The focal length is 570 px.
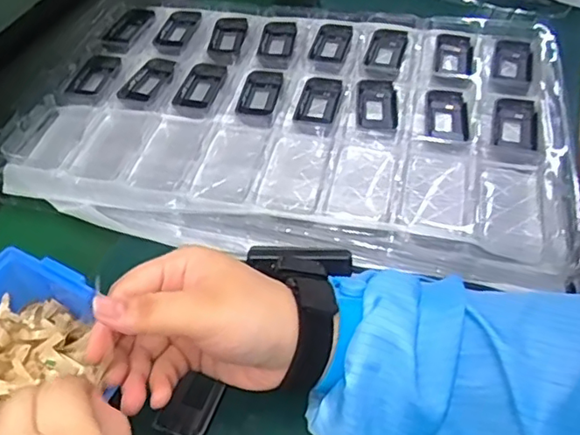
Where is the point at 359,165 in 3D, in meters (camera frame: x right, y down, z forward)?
(0.059, -0.045, 0.496)

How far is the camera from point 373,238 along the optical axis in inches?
17.74

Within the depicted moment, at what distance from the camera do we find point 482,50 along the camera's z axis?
23.50 inches

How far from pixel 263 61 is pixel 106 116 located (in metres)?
0.170

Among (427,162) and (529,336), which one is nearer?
(529,336)

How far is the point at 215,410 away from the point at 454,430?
15.5 cm

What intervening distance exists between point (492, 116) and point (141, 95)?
0.337 meters

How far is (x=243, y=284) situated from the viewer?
0.317 meters

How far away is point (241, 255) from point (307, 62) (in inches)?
8.69

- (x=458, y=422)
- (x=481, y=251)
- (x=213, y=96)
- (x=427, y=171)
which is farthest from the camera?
(x=213, y=96)

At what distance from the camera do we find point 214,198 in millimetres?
477

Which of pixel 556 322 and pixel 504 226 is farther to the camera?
pixel 504 226

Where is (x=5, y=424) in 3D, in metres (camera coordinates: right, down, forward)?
(-0.122, 0.089, 0.244)

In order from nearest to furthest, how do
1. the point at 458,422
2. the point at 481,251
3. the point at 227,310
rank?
1. the point at 227,310
2. the point at 458,422
3. the point at 481,251

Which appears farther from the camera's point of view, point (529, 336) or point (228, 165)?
point (228, 165)

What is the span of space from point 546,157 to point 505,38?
0.566 ft

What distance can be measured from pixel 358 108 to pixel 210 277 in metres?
0.282

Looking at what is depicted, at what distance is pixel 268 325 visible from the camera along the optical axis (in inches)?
12.17

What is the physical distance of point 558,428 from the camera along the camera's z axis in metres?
0.334

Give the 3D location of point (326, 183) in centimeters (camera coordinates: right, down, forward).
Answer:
(3.0, -2.9, 48.0)

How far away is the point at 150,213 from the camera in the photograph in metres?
0.484

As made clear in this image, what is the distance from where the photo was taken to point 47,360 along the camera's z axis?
373 millimetres

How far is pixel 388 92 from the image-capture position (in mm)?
553
